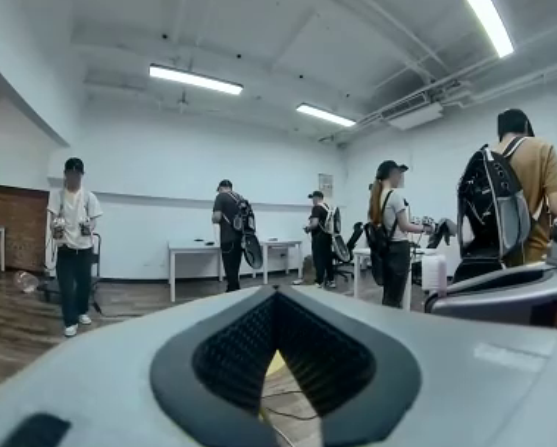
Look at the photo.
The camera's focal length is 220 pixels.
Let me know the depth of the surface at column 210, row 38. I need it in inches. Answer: approx. 79.1 in
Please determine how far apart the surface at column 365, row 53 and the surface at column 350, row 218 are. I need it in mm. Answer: approx. 3500 mm
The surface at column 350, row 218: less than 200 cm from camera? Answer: no
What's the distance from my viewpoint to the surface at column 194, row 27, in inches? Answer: approx. 70.7 in
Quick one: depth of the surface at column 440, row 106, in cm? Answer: approx. 266.1 cm
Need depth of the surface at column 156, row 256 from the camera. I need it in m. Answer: approx. 3.267 m
